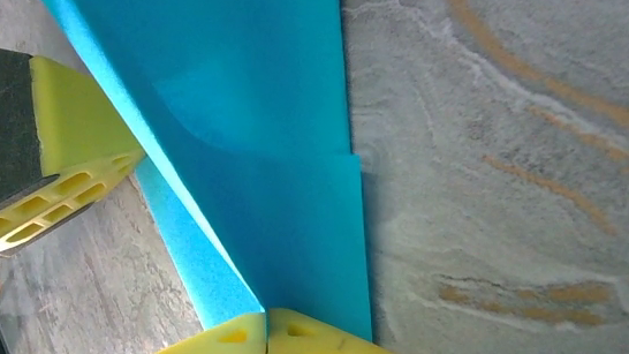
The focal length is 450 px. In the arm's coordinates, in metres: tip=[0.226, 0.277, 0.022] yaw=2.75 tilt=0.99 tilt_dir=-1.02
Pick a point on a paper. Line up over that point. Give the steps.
Paper: pixel (237, 36)
Where the gripper would land: (295, 325)
Gap right in the picture: about 0.003 m
Gap up in the picture: about 0.061 m
Picture right, in the arm's axes = (cos(yaw), sin(yaw)) = (cos(2.75), sin(2.75)) = (-0.924, 0.382)
Picture up, in the arm's axes = (-sin(yaw), cos(yaw)) = (-0.382, -0.924)
Move = gap right * picture right + gap up * picture up = 0.003 * (-0.924, 0.382) + 0.061 * (-0.382, -0.924) = (-0.026, -0.055) m
Target = tip + move = (0.226, 0.277) + (-0.026, -0.055) = (0.200, 0.222) m
Length of the move = sqrt((-0.026)^2 + (-0.055)^2) = 0.061 m
Lined up to begin with (within 0.02 m)? 0.061 >= 0.02, so no
